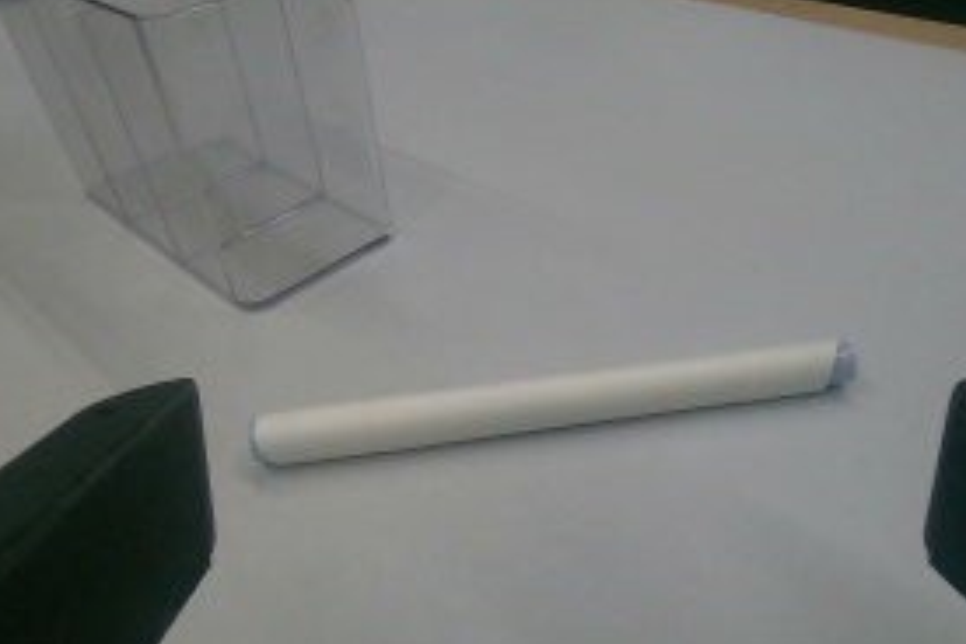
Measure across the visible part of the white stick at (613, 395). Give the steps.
Physical span ≈ 14.5 cm
Edge pixels: (252, 443), (856, 363)
Span in pixels = sqrt((856 - 252)^2 + (443 - 363)^2) = 609 px
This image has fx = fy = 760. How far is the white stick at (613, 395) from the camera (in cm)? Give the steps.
Distance = focal length * physical span / span in pixels = 760 * 14.5 / 609 = 18.1 cm
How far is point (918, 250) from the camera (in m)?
0.238
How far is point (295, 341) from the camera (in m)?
0.219
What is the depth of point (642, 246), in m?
0.248
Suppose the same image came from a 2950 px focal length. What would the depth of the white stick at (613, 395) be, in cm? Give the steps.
Distance = focal length * physical span / span in pixels = 2950 * 14.5 / 609 = 70.2 cm
